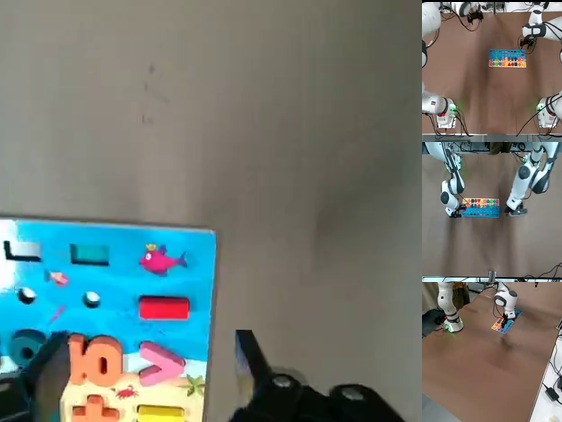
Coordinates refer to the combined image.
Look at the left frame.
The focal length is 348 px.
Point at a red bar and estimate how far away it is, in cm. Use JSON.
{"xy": [165, 309], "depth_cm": 22.6}
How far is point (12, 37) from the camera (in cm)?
19.3
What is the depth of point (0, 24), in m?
0.192
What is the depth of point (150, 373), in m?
0.244
